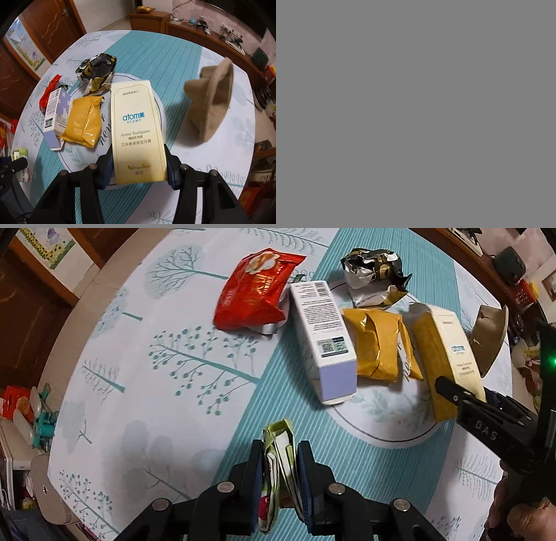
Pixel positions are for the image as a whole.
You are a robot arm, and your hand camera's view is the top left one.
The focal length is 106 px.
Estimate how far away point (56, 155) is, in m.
0.14
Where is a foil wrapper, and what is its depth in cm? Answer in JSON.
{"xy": [97, 72], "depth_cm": 13.6}
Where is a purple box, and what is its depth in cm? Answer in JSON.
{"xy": [56, 115], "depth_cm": 13.4}
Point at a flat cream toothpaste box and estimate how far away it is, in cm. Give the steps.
Location: (136, 127)
Edges: (111, 133), (161, 130)
Span in the image = √((161 - 111)² + (133 - 130)²) = 50 px
True span ≈ 5.0 cm
Depth = focal length · true span / span in the image = 106 · 5.0 / 50 = 10.6 cm
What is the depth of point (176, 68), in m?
0.18
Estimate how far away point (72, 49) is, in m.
0.28
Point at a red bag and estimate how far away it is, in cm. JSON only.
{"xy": [49, 93], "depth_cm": 15.7}
